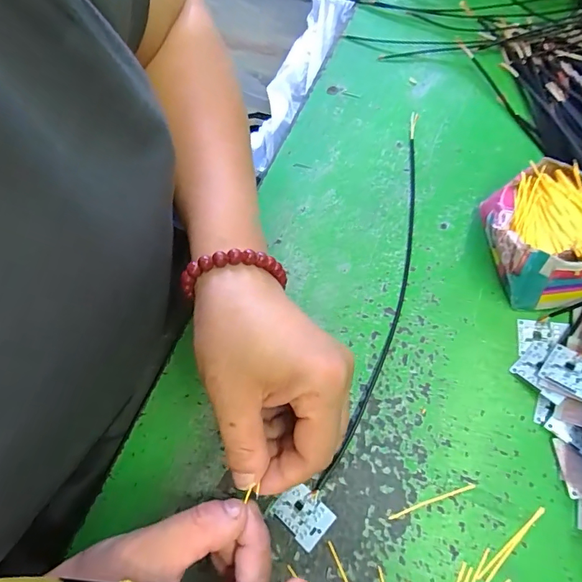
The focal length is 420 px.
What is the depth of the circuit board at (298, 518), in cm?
25.0
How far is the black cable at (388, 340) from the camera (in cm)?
29.3
